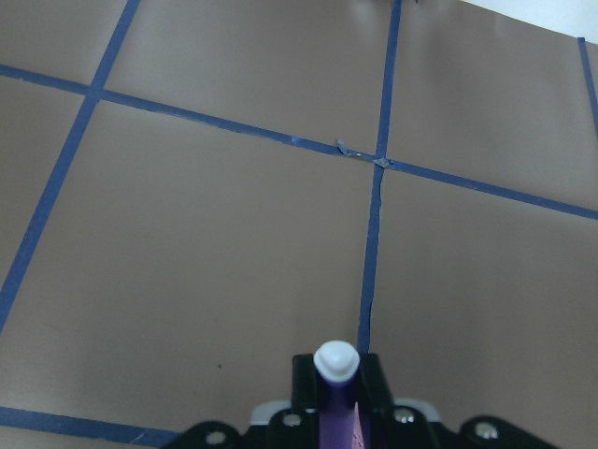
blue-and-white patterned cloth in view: no
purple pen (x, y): (336,401)
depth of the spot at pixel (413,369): 32 cm
